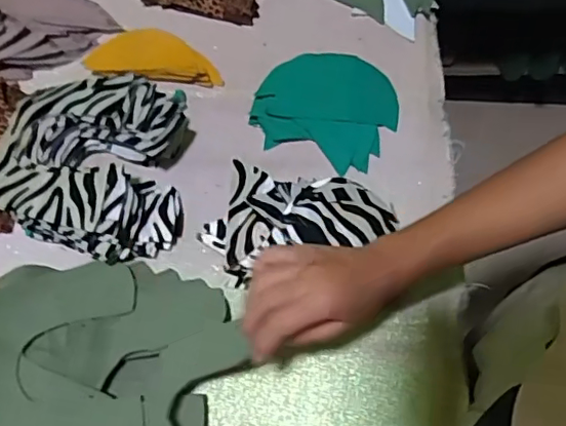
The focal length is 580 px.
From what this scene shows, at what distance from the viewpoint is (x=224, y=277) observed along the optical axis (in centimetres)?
54.4

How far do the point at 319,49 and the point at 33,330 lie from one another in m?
0.402

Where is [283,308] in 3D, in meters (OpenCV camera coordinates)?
(0.001, 0.066, 0.387)

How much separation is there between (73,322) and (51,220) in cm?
9.5

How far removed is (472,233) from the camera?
42.5cm

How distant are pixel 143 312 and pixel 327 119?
0.848 ft

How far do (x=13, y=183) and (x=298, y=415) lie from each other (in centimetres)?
33.2

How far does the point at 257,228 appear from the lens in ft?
1.755

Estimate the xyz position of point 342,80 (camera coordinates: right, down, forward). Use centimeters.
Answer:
(6.4, -13.4, 61.0)

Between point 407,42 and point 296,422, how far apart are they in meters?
0.414

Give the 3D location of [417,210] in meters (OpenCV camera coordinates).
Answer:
(0.132, 0.000, 0.555)

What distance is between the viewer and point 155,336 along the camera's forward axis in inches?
19.41

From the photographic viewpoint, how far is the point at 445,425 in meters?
0.483

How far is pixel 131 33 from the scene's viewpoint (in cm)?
63.4

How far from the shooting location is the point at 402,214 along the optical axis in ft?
1.821

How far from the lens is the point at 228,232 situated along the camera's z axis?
54.2 centimetres

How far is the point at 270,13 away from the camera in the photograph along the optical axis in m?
0.655

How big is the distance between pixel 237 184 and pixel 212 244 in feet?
0.216
